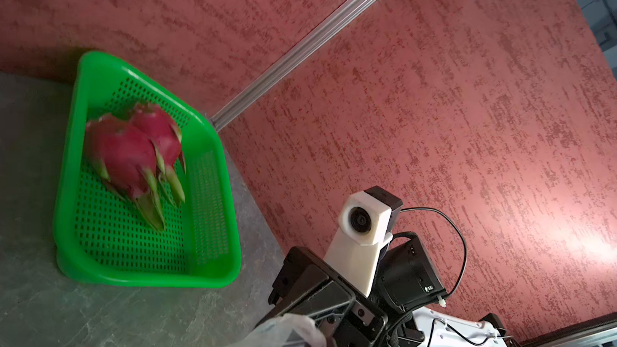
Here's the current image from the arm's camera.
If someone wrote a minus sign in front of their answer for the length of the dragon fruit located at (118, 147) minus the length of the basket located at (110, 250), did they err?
No
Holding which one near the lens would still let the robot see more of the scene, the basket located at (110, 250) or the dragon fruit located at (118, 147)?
The dragon fruit
